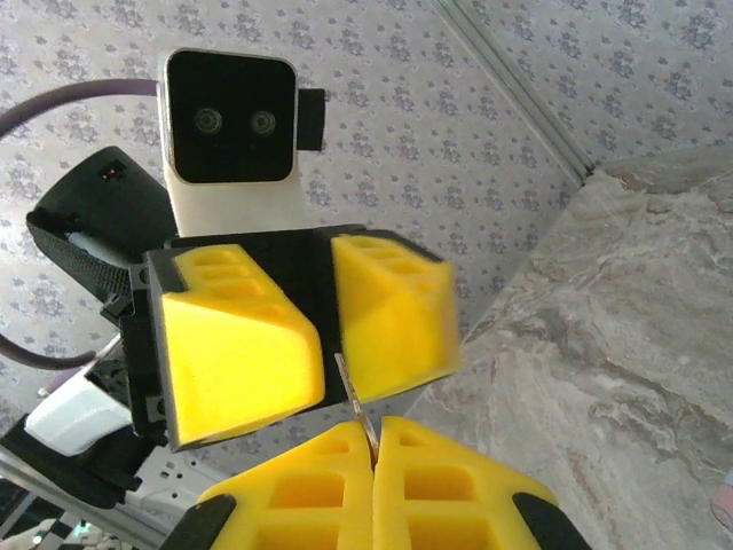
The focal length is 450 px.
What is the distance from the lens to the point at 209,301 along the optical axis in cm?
9.5

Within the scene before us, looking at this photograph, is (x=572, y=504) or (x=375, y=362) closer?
(x=375, y=362)

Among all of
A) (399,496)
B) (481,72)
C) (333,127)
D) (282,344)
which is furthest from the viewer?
(481,72)

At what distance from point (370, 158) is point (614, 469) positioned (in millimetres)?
587

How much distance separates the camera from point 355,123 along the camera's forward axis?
78.3cm

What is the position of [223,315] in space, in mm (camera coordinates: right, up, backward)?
(-29, -8, -91)

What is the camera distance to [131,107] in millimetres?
673

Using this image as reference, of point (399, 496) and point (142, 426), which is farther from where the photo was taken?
point (142, 426)

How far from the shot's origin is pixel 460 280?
2.866 ft

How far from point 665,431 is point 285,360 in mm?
482

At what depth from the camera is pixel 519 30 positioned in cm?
76.3

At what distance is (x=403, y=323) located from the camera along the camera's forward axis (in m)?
0.111

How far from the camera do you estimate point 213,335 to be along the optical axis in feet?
0.304

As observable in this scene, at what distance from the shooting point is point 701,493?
37.7 centimetres

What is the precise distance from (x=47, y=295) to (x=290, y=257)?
2.210ft

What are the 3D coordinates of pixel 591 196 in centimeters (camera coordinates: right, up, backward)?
(40.4, 14.3, -80.4)

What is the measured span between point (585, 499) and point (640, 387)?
0.440 feet

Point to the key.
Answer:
(355,403)
